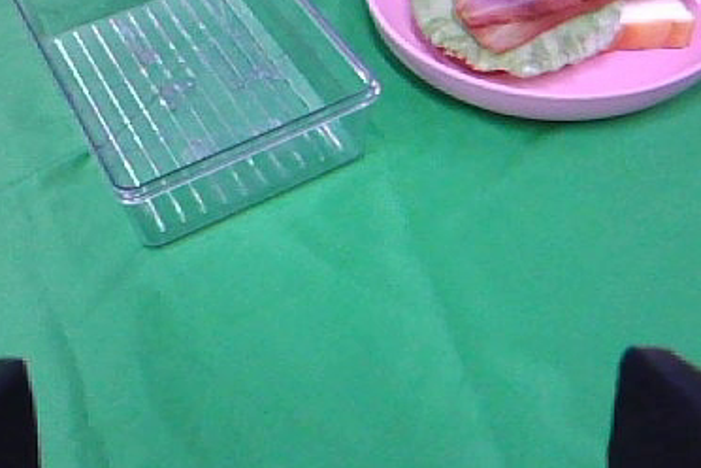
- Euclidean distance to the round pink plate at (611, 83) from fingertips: 40.8 cm
